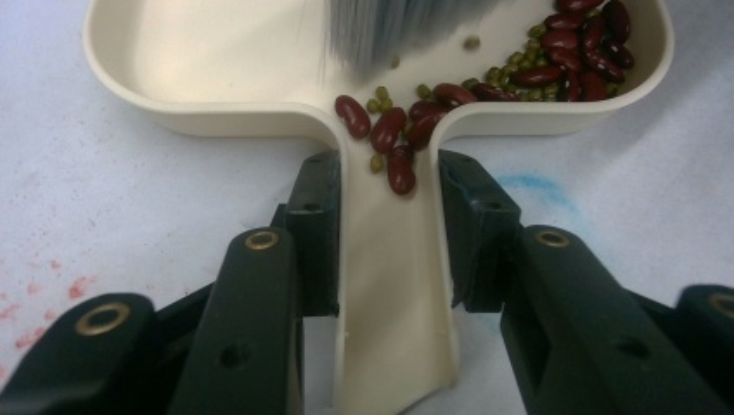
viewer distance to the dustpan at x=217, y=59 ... 0.117 m.
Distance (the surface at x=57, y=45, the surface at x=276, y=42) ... 0.081 m.
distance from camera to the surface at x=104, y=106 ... 0.124 m.
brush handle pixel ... Brush handle not found.
